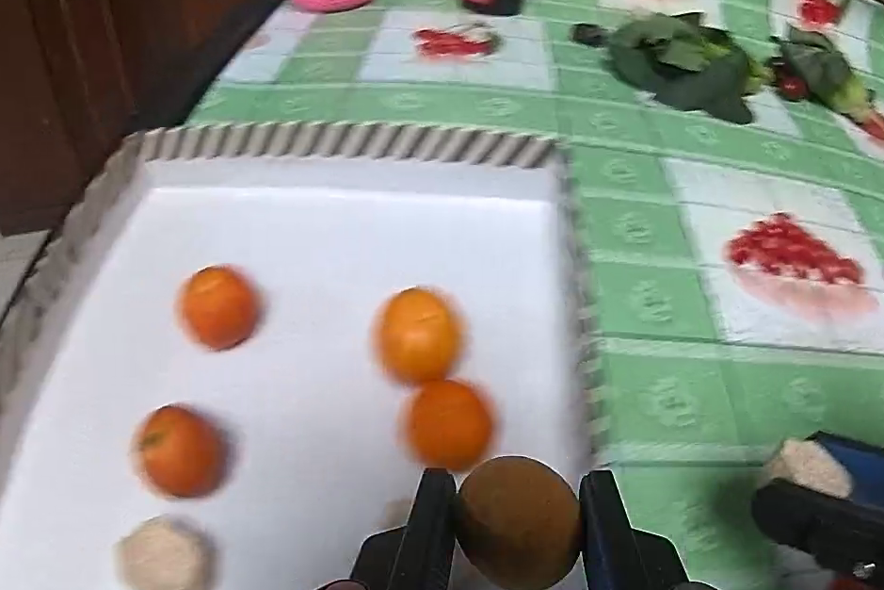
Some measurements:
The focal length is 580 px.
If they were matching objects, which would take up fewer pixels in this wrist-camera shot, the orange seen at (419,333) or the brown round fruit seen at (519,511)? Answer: the orange
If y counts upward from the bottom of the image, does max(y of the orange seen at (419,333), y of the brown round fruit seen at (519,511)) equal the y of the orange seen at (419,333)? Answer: yes
